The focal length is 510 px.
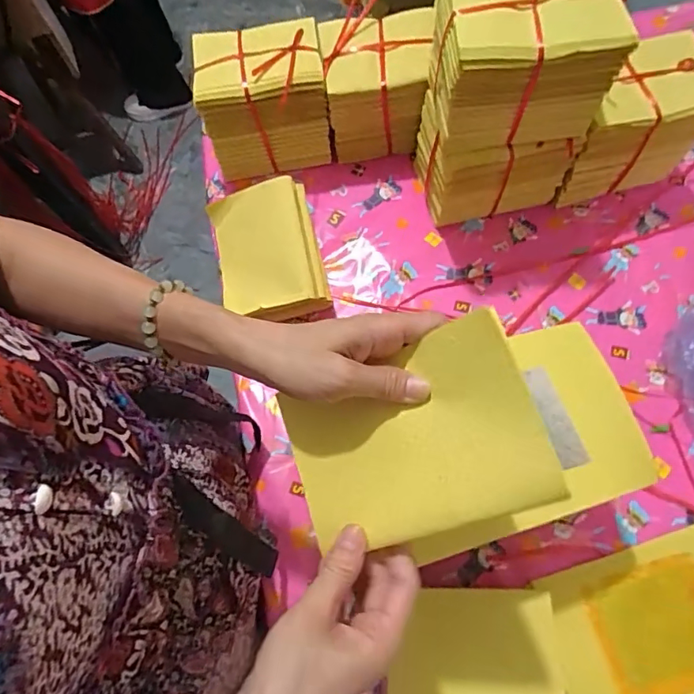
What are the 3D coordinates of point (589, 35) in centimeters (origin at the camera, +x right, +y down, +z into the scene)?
(21.5, -27.7, 45.5)

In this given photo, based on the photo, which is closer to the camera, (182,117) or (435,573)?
(435,573)

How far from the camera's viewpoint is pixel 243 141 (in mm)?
703

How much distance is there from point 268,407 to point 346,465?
12.22 inches

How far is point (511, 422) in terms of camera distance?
0.29 m

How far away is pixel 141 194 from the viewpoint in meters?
1.67

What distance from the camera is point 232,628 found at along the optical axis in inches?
17.30

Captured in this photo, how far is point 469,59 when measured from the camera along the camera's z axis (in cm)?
46.5

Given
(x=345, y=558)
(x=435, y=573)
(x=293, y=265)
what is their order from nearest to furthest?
(x=345, y=558), (x=435, y=573), (x=293, y=265)

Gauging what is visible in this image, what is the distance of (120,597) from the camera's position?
285 mm

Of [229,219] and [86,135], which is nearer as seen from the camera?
[229,219]

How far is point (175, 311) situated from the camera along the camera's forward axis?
13.24 inches

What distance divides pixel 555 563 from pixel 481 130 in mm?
478

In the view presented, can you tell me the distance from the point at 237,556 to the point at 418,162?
1.770 feet

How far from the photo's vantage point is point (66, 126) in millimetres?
1561

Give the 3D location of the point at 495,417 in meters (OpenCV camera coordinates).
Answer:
(0.086, 0.041, 0.296)

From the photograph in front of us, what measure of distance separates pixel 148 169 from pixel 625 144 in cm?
147.7

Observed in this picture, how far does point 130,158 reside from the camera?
1.64 metres

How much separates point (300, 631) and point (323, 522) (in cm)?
6.6

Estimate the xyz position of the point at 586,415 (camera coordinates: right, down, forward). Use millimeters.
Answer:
(222, 63, 474)

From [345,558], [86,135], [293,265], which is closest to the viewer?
[345,558]

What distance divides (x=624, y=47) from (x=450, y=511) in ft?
1.43

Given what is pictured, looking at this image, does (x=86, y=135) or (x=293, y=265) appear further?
(x=86, y=135)
